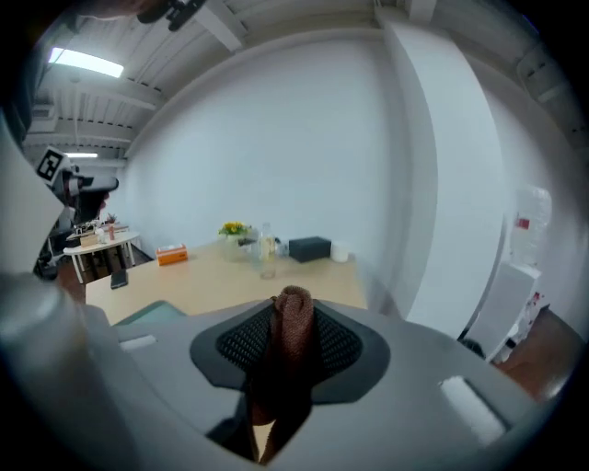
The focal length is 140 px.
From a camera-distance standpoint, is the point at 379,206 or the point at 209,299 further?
the point at 379,206

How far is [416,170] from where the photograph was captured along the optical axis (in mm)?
628

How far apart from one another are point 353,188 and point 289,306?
0.865m

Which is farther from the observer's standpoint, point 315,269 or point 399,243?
point 399,243

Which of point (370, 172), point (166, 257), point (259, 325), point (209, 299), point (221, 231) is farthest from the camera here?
point (221, 231)

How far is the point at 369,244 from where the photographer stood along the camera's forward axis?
2.708ft

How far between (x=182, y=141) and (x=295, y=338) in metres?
1.995

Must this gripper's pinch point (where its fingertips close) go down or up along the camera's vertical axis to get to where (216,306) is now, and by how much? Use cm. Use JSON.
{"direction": "down", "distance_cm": 16.1}

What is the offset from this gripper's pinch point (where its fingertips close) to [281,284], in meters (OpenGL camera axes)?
(-0.037, -0.137, -0.372)

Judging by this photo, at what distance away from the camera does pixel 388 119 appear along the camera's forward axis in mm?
650

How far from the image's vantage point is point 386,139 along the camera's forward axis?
0.685 metres

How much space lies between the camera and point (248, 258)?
71.6cm

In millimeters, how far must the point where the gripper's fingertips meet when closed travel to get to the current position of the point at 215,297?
389

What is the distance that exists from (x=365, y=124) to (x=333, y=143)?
0.261 meters

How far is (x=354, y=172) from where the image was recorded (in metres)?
0.782

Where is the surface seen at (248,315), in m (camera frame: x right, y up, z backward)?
(-0.028, -0.051, -0.075)

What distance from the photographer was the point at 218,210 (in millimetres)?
1114

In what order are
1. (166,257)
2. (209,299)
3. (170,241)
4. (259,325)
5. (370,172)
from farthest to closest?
(170,241) > (370,172) > (166,257) > (209,299) > (259,325)

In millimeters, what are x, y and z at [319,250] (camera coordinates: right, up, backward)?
(140, -99, -721)

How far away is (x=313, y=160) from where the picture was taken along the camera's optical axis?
0.840 m

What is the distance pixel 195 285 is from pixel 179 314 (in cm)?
15.3

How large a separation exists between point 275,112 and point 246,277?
1127 mm

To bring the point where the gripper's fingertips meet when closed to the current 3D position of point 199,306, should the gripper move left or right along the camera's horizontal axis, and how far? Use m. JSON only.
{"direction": "left", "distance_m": 0.262}

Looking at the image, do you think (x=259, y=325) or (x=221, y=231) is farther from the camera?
(x=221, y=231)

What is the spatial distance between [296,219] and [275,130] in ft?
2.216

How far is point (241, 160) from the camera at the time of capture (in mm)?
979

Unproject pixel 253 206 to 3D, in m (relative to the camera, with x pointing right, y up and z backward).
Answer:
(-0.300, 0.192, -1.010)
